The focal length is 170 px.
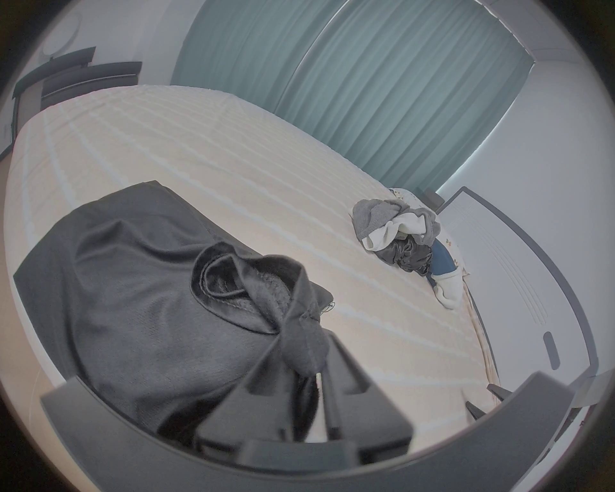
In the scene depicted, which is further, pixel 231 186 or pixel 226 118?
pixel 226 118

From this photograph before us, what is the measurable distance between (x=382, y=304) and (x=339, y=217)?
0.212m

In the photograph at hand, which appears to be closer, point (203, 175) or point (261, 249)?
point (261, 249)

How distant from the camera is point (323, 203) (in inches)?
14.98

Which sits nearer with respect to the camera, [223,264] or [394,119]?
[223,264]

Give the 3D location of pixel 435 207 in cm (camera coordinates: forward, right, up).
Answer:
(117.1, 108.2, 32.4)

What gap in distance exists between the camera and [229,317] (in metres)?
0.127

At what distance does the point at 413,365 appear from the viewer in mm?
203

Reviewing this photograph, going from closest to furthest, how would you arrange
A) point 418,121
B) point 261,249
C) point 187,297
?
point 187,297 → point 261,249 → point 418,121

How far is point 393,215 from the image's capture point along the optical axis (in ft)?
1.198

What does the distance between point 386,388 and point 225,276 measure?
9.28 inches

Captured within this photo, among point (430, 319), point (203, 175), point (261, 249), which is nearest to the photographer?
point (261, 249)

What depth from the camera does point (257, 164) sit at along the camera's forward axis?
1.147 feet

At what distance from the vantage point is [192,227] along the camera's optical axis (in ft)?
0.511

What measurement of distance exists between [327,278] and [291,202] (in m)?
0.163

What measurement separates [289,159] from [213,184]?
0.311 m

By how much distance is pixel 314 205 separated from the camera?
35.1cm

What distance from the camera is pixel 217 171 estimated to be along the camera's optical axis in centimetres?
26.1

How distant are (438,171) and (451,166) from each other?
5.80 inches

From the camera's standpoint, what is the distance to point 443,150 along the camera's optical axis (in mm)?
1113

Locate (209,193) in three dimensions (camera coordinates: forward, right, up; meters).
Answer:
(0.220, -0.144, 0.078)

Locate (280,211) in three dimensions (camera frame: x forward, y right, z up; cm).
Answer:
(27.8, -4.5, 5.9)

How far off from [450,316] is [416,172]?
1.451 metres
